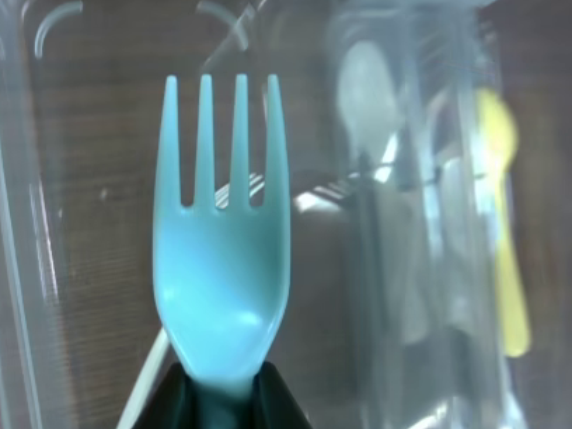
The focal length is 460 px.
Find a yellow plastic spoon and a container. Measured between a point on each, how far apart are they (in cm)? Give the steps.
Yellow plastic spoon: pixel (498, 124), depth: about 27.0 cm
Container: pixel (386, 45), depth: about 25.0 cm
Offset across the image: about 8.4 cm
Depth offset = 27.0 - 25.0 = 2.0 cm
Straight-line distance = sqrt(offset across the image^2 + depth offset^2) = sqrt(8.4^2 + 2.0^2) = 8.6 cm
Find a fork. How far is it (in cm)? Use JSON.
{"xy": [220, 246], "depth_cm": 9.4}
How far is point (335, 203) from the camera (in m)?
0.244
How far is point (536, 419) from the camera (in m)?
0.283
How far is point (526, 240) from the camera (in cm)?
28.3
